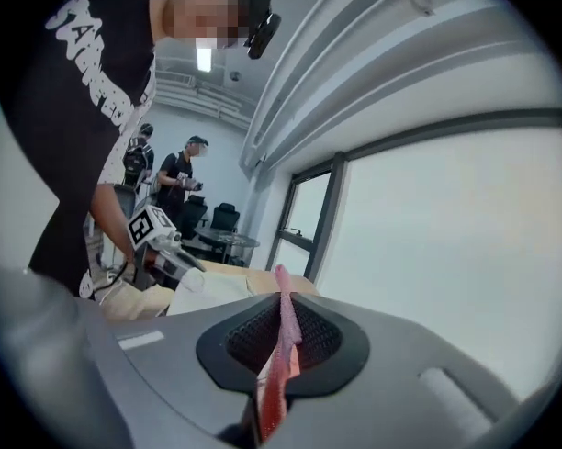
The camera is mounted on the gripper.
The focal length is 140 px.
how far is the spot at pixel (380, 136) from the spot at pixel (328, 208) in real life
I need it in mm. Looks like 681 mm.
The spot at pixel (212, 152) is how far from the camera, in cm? Somewhere near 234.1 cm.
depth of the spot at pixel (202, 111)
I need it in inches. Approximately 76.3 in.
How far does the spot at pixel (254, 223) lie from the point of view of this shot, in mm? It's roughly 2019 mm from the lens.
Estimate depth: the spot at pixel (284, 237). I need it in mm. 1735 mm from the camera.
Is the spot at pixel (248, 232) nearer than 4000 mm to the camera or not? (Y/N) Y
